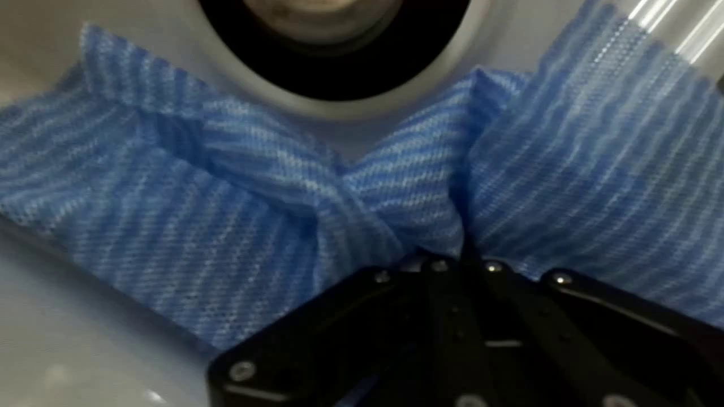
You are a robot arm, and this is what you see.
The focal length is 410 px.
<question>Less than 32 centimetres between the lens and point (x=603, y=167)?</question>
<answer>Yes</answer>
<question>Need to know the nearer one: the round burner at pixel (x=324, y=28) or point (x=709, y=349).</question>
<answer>Point (x=709, y=349)</answer>
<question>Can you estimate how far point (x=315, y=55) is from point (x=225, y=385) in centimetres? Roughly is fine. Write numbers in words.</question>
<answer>Twelve centimetres</answer>
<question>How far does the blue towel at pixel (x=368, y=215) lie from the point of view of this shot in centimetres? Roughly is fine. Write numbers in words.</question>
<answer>Fourteen centimetres</answer>
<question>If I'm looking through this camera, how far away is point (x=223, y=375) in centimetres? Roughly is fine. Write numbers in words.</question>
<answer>Eight centimetres</answer>
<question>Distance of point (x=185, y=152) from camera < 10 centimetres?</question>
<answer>No</answer>
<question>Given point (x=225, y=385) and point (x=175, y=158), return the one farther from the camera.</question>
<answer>Point (x=175, y=158)</answer>
